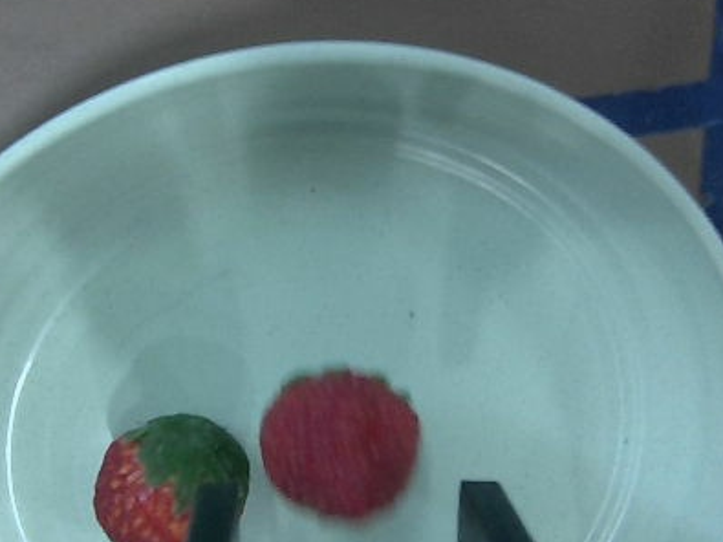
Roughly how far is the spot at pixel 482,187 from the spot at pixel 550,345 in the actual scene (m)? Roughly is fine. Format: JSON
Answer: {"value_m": 0.04}
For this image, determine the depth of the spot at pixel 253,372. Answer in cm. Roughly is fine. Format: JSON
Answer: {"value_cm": 19}
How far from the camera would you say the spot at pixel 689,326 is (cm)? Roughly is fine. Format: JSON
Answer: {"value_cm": 19}
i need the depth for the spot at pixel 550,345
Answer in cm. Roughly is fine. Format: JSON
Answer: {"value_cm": 19}
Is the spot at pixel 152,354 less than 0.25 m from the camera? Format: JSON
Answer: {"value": true}
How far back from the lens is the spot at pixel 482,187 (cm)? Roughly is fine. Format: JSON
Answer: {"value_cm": 18}
